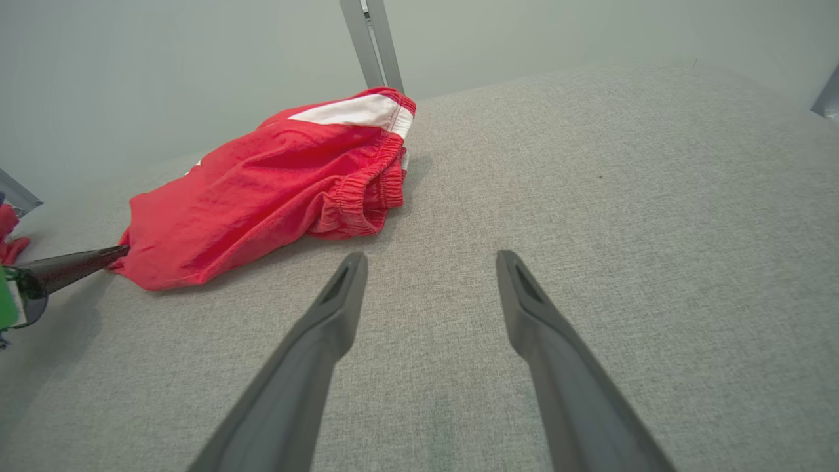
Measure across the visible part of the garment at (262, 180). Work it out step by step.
Physical size ≈ 9.2 cm
Endpoints: (249, 134), (281, 246)
Apparent size = √((281 - 249)² + (246 - 134)²) = 116 px
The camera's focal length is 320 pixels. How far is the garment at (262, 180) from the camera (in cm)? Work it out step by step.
Distance = focal length × physical size / apparent size = 320 × 9.2 / 116 = 25.4 cm
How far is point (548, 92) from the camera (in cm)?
37.2
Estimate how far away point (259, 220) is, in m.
0.24
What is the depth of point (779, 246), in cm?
19.1
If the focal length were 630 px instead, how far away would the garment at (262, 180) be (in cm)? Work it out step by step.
Distance = focal length × physical size / apparent size = 630 × 9.2 / 116 = 50.0 cm
